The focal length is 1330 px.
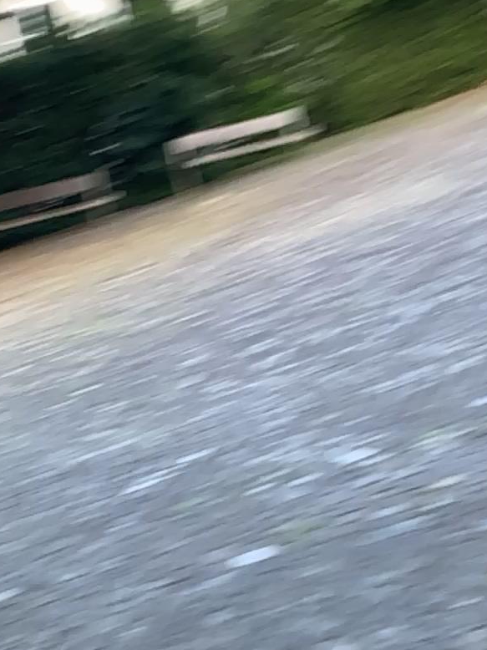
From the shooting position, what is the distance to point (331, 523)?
12.9ft

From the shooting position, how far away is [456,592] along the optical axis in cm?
322

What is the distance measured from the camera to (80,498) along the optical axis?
4.97 metres

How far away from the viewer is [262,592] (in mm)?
3592
